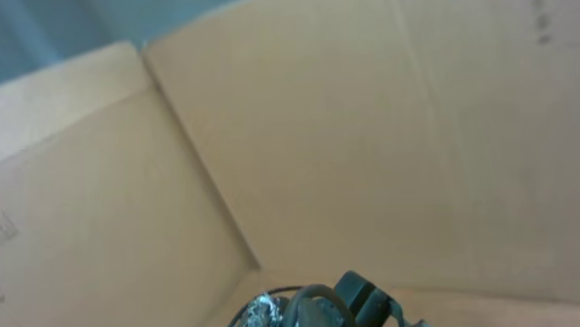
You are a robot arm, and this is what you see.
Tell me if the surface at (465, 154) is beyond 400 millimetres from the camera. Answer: yes
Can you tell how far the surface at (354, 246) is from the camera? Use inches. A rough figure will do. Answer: 39 inches
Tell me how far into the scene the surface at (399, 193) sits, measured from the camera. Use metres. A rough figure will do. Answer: 0.82 metres
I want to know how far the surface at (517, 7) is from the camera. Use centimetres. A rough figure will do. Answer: 54 centimetres
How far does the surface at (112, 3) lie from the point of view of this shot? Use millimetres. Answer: 2920 millimetres
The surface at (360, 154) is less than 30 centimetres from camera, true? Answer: no
